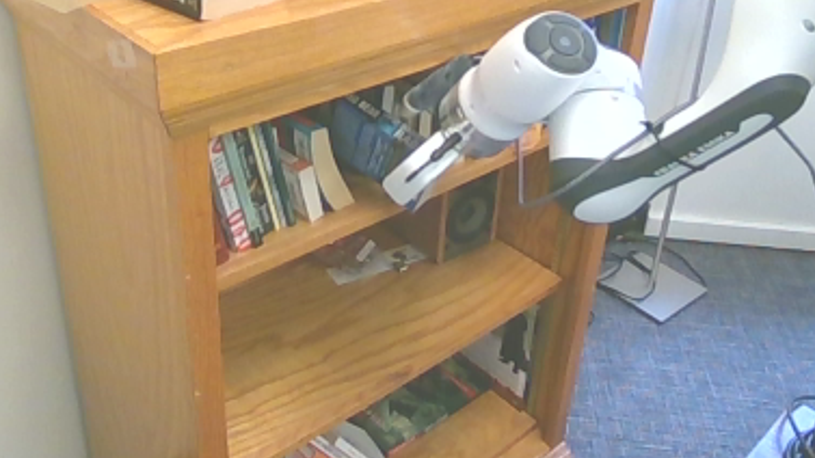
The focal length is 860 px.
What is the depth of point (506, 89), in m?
0.824
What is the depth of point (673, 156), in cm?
76.1
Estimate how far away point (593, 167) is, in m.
0.804
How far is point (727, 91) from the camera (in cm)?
71.9
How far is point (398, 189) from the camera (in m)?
0.935
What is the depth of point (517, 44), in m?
0.807
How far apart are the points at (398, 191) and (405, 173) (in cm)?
2.8
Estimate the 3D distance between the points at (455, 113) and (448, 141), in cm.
3.0
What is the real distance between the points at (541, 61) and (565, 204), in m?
0.145
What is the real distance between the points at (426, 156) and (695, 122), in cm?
27.5
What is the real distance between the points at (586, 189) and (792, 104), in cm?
19.0
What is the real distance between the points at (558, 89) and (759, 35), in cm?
17.8
